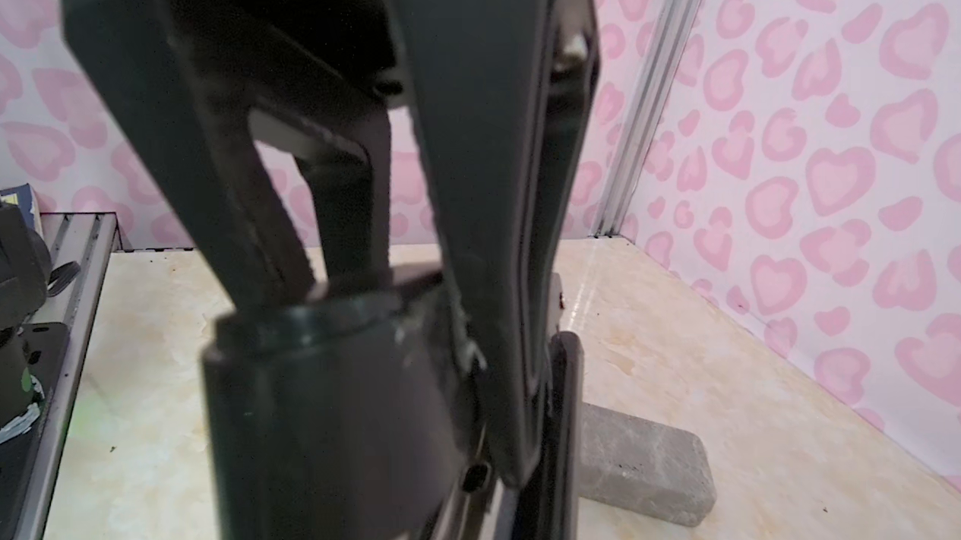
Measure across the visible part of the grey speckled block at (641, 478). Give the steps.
Actual size ≈ 6.8 cm
Edges: (633, 510), (657, 423)
Size in pixels = √((657 - 633)² + (510 - 423)²) = 90 px
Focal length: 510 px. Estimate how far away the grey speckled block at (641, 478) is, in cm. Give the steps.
Distance from the camera = focal length × actual size / size in pixels = 510 × 6.8 / 90 = 38.5 cm
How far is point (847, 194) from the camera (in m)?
0.57
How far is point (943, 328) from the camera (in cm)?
50.2
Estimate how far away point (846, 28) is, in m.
0.56
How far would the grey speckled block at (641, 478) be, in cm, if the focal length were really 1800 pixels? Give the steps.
Distance from the camera = focal length × actual size / size in pixels = 1800 × 6.8 / 90 = 136.0 cm
